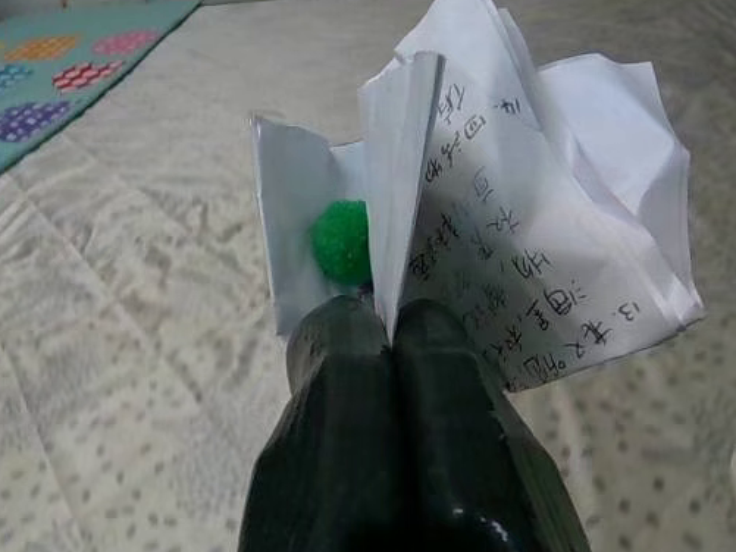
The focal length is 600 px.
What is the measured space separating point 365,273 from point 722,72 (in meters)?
0.842

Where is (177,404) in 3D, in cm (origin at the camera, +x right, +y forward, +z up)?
(-13.4, 41.0, -9.0)

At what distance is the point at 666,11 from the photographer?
3.244 ft

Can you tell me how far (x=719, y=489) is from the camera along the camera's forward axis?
0.334 metres

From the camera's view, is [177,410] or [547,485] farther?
[177,410]

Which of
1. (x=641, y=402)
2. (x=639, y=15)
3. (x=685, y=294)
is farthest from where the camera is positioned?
(x=639, y=15)

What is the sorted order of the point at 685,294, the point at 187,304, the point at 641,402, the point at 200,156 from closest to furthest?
the point at 685,294, the point at 641,402, the point at 187,304, the point at 200,156

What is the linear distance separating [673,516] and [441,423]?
1.054 ft

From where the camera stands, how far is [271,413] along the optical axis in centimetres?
39.6

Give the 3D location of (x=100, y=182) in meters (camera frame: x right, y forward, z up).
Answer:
(-0.315, 0.696, 0.110)

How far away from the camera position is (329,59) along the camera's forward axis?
3.153ft

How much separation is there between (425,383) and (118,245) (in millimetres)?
574

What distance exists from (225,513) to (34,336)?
0.843 ft

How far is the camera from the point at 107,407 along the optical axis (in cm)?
41.3

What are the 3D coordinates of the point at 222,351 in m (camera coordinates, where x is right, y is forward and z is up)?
(-0.110, 0.448, -0.057)

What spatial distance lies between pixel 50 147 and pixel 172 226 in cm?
32.0

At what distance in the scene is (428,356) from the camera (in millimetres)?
74

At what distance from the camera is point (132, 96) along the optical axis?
921 millimetres

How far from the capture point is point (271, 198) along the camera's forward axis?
0.392 ft

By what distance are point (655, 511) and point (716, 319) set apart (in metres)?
0.176

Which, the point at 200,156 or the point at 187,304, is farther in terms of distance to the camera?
the point at 200,156

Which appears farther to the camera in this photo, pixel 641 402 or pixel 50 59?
pixel 50 59

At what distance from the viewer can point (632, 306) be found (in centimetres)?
9.4
